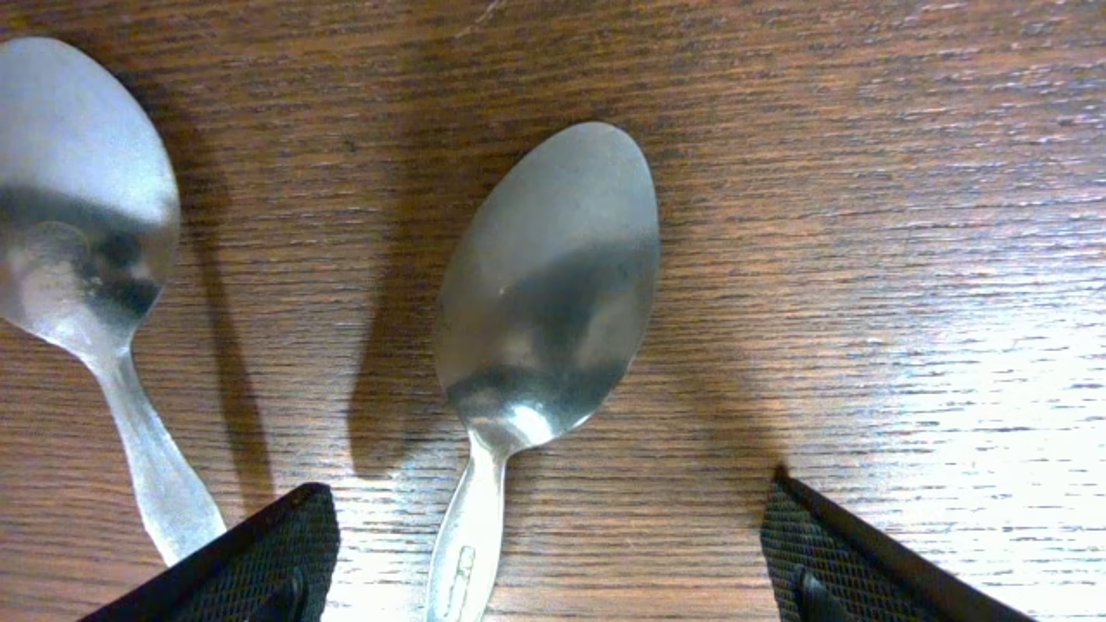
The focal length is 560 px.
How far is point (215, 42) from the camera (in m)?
0.077
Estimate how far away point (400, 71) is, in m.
0.076
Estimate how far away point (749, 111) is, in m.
0.073
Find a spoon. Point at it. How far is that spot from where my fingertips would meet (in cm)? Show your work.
Where the fingertips would meet: at (548, 510), depth: about 9.5 cm
Spoon: at (550, 273), depth: about 7.4 cm
Forward = object depth - fingertip depth = 7.4 - 9.5 = -2.1 cm
Right of the fingertips: about 0.0 cm
Down from the fingertips: about -3.9 cm
Distance = sqrt(forward^2 + right^2 + down^2) = sqrt((-2.1)^2 + 0.0^2 + (-3.9)^2) = 4.4 cm
